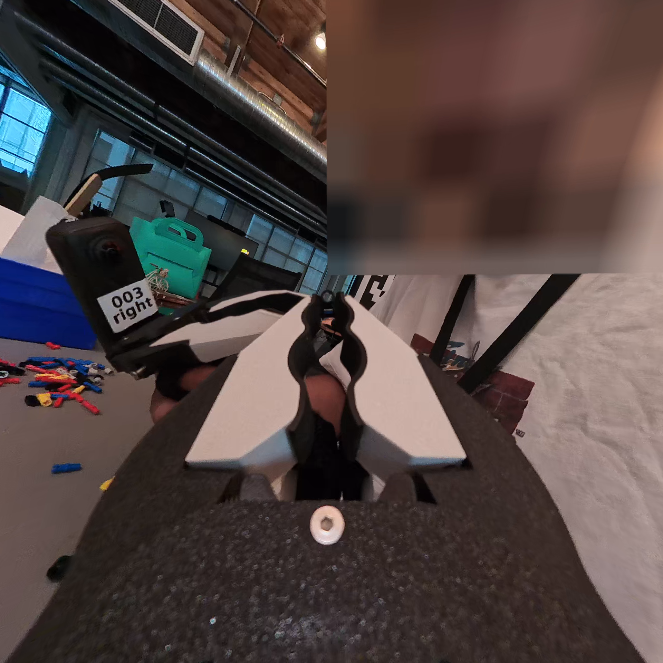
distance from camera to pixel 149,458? around 0.06 m
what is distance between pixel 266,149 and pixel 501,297 around 5.73 m
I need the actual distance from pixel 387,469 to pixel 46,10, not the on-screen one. around 6.54 m
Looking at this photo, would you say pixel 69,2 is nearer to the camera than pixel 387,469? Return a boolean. false
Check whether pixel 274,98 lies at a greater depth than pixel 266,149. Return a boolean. false
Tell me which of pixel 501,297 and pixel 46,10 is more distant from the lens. pixel 46,10
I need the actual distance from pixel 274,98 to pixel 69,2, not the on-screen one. around 2.80 m
